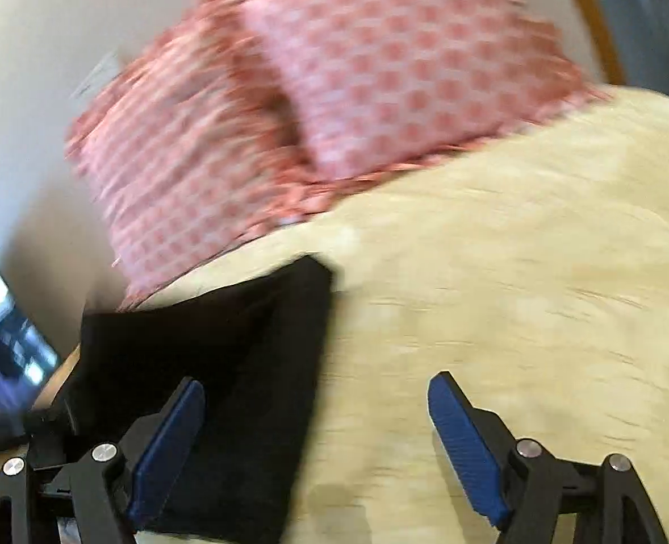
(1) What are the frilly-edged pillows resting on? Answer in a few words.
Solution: On the bed
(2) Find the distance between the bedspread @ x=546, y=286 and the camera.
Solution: Roughly 15.7 cm
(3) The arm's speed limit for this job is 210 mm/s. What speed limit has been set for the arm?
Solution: The arm's speed limit is 210 mm/s.
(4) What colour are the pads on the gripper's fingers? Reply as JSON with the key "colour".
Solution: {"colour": "blue"}
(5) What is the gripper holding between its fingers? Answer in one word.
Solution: Nothing
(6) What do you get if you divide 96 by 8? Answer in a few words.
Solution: It is 12
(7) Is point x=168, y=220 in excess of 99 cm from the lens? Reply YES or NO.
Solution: NO
